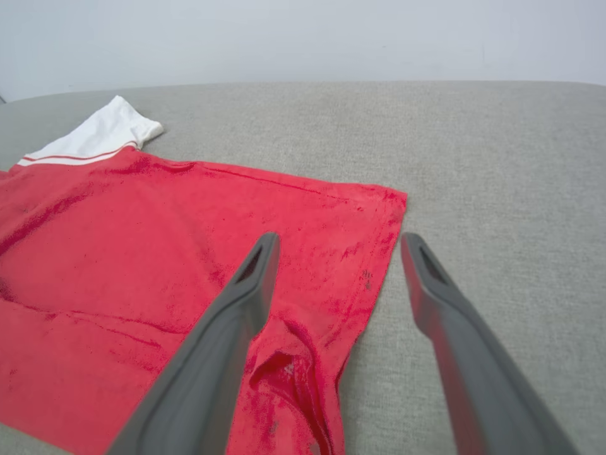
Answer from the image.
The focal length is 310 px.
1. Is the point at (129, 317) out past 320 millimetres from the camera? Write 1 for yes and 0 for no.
0
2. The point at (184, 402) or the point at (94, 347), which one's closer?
The point at (184, 402).
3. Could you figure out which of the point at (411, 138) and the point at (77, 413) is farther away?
The point at (411, 138).
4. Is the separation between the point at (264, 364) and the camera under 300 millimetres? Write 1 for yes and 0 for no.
1
